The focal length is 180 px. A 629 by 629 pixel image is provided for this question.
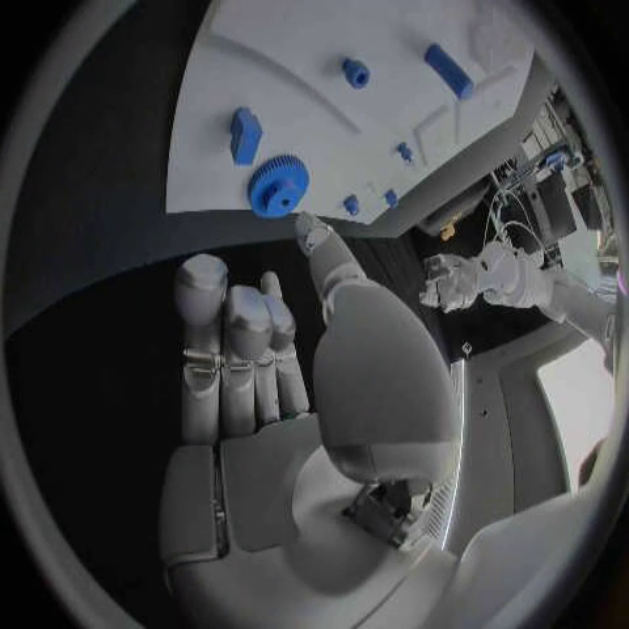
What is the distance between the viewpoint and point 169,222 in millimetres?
126

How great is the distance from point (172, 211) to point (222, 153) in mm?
60

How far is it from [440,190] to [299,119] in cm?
51.3

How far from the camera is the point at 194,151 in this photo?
0.084 m

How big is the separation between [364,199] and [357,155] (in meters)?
0.114

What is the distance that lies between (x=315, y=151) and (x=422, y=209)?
533mm

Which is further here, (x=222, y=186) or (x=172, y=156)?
(x=222, y=186)

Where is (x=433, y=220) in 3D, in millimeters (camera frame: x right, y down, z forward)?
(1095, -659, 1256)

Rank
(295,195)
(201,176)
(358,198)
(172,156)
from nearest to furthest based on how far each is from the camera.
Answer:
(172,156) < (201,176) < (295,195) < (358,198)

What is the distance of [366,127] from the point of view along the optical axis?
0.129 metres

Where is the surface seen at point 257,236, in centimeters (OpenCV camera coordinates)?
(-7.4, -8.8, 23.6)

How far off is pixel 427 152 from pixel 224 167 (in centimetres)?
27.8

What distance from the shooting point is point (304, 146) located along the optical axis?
5.04 inches

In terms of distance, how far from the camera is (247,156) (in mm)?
86

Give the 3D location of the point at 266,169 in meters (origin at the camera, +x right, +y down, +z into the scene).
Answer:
(-0.035, -0.095, 0.125)

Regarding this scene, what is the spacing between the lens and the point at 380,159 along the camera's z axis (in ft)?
0.596

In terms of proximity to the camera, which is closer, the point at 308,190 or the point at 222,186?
the point at 222,186

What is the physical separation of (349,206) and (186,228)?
21.5cm

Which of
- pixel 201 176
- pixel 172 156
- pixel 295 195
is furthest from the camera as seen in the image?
pixel 295 195

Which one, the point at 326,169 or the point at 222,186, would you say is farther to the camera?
the point at 326,169

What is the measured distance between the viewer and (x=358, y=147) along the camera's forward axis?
152 millimetres

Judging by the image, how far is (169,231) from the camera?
0.134m

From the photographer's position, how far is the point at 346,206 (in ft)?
0.798
